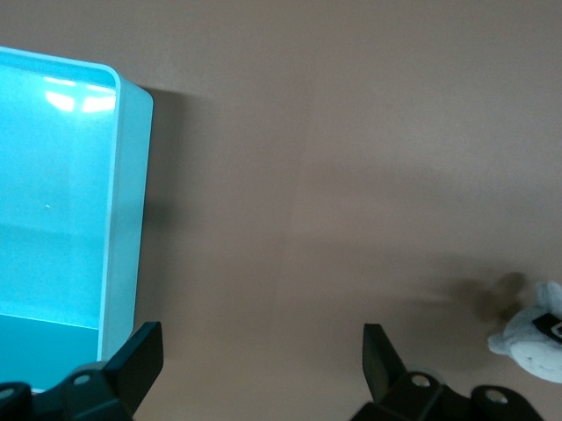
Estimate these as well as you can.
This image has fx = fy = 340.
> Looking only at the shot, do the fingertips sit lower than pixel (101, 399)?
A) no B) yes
A
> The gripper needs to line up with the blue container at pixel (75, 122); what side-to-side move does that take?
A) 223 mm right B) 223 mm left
B
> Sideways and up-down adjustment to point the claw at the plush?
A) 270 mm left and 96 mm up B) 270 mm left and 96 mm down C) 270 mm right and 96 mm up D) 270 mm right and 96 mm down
D
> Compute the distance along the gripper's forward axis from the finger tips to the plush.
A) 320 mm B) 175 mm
B
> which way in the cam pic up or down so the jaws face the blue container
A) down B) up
B
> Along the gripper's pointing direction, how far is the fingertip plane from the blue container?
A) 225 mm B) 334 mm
A
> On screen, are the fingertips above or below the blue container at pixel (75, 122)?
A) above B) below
B
